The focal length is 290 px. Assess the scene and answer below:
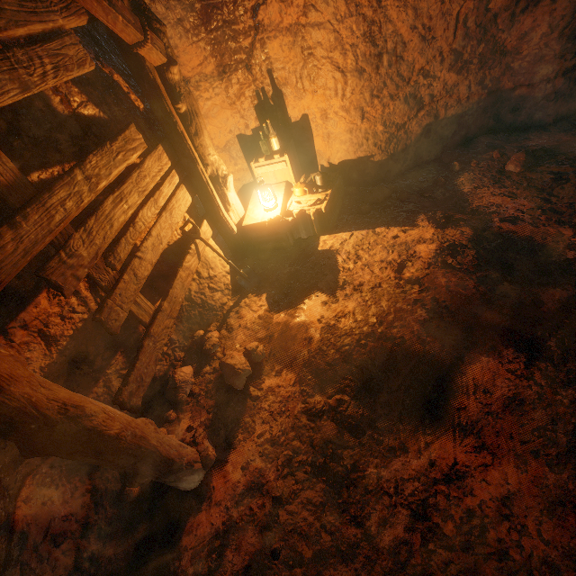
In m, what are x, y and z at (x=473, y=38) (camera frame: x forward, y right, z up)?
(4.09, 2.64, 3.54)

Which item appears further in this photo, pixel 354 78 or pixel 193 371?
pixel 354 78

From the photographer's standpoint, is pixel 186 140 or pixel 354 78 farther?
pixel 354 78

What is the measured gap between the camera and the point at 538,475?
2121mm

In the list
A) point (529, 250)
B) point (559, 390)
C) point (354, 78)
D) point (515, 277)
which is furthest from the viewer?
point (354, 78)

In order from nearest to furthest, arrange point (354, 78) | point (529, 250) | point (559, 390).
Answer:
point (559, 390) < point (529, 250) < point (354, 78)

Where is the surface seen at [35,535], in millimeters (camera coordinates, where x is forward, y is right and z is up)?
(2336, -2048, -2004)

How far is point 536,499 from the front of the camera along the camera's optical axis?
6.73 ft

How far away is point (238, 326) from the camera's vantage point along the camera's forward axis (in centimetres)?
384

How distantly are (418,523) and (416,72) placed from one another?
5.53m

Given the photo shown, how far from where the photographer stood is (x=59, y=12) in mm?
2248

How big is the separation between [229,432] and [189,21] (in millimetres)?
5481

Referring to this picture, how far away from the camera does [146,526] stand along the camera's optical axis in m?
2.61

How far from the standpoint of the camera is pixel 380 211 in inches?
177

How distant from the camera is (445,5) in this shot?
3.75 m

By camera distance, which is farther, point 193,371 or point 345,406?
point 193,371

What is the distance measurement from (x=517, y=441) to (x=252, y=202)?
4.30 metres

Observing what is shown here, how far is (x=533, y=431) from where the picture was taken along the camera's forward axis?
225cm

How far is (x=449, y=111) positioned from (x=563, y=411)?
461cm

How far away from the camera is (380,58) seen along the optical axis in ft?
13.6

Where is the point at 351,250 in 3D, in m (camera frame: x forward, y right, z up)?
(4.08, 0.90, 0.53)

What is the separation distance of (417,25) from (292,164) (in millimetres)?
2418

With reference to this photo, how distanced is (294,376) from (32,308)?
2483mm
